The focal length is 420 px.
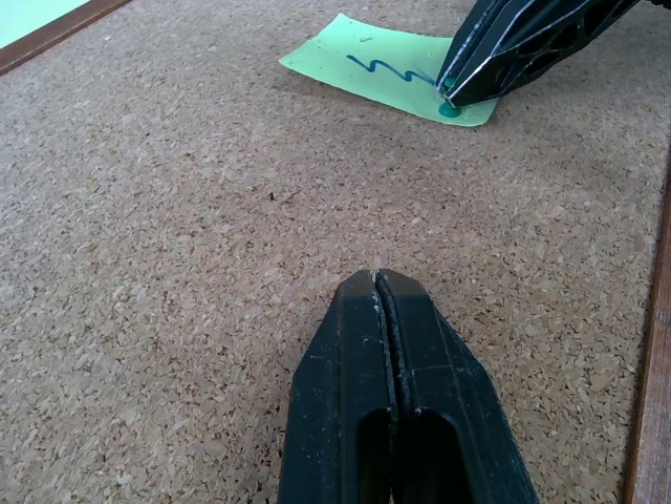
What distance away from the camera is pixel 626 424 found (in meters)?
0.084

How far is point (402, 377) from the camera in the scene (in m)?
0.064

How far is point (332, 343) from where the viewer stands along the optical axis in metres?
0.075

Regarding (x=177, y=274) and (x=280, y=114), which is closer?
(x=177, y=274)

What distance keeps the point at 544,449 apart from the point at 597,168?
8.8 centimetres

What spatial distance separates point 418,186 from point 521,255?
0.036 meters

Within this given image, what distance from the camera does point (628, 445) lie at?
0.082 meters

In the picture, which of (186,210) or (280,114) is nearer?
(186,210)

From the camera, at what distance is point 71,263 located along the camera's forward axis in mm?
120

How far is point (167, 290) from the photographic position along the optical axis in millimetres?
112

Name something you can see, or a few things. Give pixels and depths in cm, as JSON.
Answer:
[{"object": "green pushpin", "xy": [449, 107], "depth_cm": 14.9}]

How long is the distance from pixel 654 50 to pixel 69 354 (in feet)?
0.742

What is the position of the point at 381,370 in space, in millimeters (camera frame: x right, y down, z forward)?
(7, 19, 65)

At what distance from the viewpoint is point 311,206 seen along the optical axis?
0.412 feet

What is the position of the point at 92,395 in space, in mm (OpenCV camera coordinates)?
(-57, 34, 96)

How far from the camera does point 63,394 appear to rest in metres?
0.097

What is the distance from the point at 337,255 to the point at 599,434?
0.071m

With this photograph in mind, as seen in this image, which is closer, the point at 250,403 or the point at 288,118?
the point at 250,403
